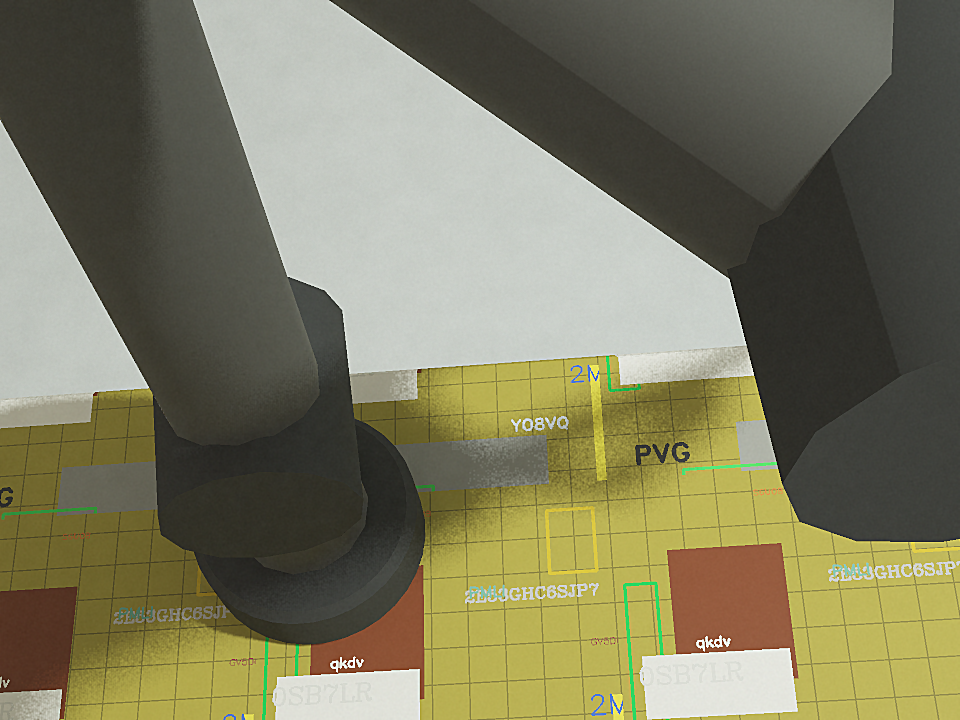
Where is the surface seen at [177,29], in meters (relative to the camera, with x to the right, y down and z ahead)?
(-0.074, -0.081, 0.381)

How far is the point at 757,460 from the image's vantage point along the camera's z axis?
69.2 centimetres

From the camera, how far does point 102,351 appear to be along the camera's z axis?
1809mm

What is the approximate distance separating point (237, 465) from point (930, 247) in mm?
362

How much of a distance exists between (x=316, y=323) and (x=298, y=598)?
0.132 m

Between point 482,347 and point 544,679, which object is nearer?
point 544,679

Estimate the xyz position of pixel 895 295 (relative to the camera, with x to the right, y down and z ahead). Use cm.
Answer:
(5.6, -0.9, 20.9)

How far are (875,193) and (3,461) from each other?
0.590 meters

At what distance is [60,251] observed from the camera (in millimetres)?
1884

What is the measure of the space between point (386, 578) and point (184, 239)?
0.831 feet

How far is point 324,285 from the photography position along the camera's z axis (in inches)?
71.73

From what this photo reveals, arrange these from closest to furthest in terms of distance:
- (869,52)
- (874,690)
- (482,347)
(869,52) → (874,690) → (482,347)

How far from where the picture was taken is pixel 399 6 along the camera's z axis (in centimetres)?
24.1

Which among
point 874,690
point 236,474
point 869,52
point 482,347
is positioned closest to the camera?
point 869,52

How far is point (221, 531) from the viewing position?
57.3cm

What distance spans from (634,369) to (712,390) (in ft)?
0.122

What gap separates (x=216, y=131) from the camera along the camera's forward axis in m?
0.419

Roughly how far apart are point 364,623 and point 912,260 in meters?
0.484

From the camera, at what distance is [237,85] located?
6.493 ft

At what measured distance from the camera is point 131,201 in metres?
0.411

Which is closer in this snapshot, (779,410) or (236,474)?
(779,410)

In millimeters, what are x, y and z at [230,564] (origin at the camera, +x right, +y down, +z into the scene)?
(-105, 86, 655)
